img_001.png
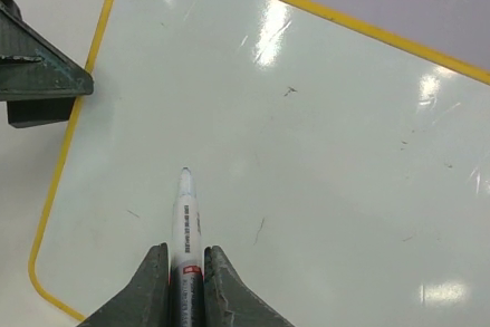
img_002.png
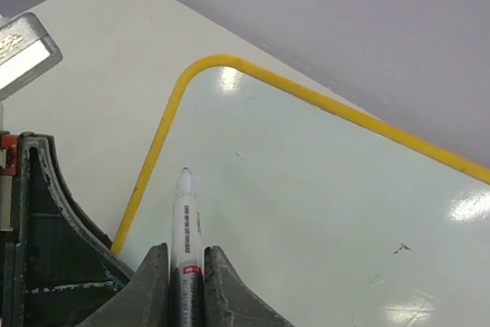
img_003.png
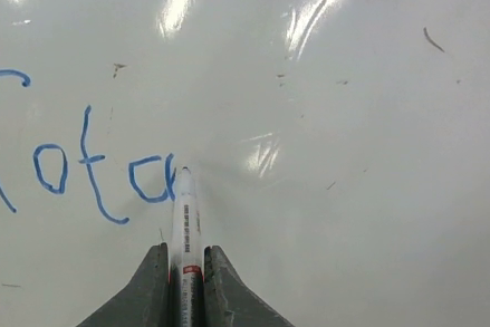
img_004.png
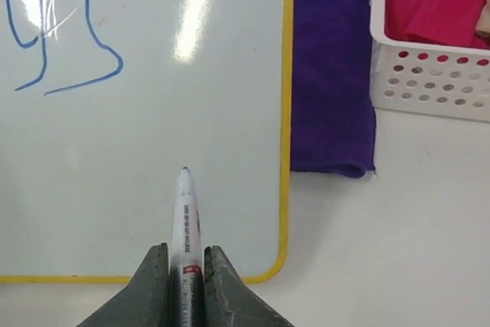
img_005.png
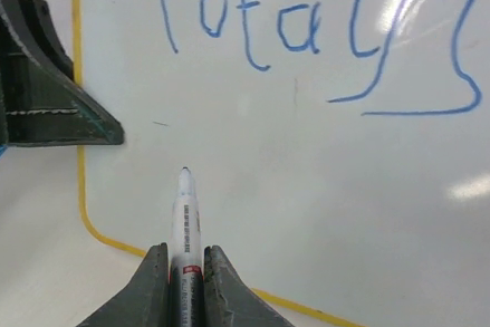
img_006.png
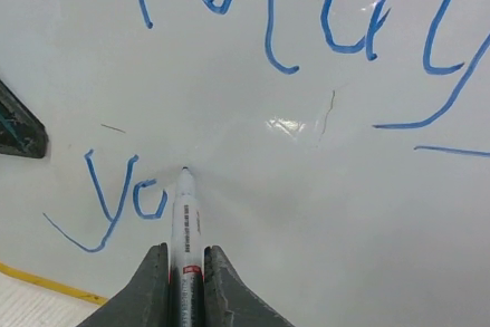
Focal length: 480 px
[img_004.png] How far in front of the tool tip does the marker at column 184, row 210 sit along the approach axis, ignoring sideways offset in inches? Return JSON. {"answer_in": 1.1}
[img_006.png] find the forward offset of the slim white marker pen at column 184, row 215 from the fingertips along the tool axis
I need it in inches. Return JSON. {"answer_in": 0.9}
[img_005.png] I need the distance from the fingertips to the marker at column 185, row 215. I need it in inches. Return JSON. {"answer_in": 1.1}
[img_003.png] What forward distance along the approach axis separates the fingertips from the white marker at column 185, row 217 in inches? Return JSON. {"answer_in": 0.6}
